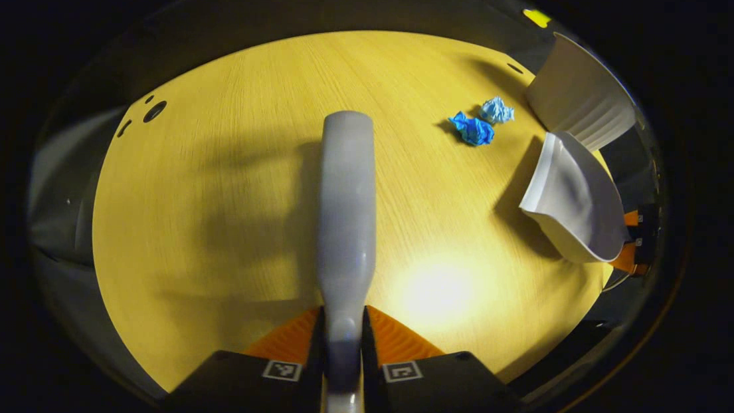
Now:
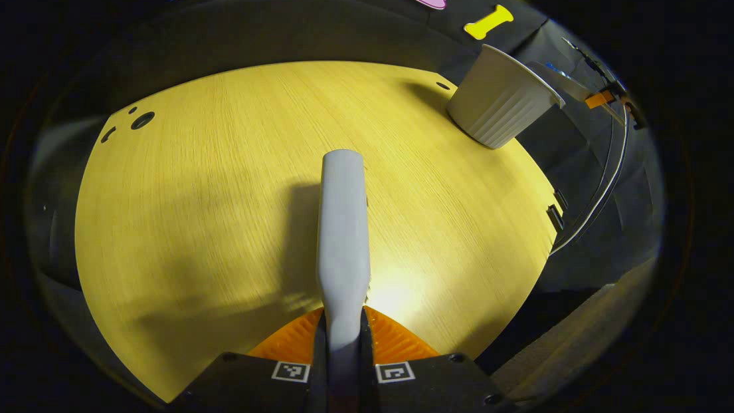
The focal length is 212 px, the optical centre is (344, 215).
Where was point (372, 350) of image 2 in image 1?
on the gripper
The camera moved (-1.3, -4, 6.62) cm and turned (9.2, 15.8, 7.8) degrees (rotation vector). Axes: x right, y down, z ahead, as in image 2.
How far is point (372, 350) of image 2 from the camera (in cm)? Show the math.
In image 1: it moves with the camera, so can't triangulate
Depth by eye ≈ 9.2 cm
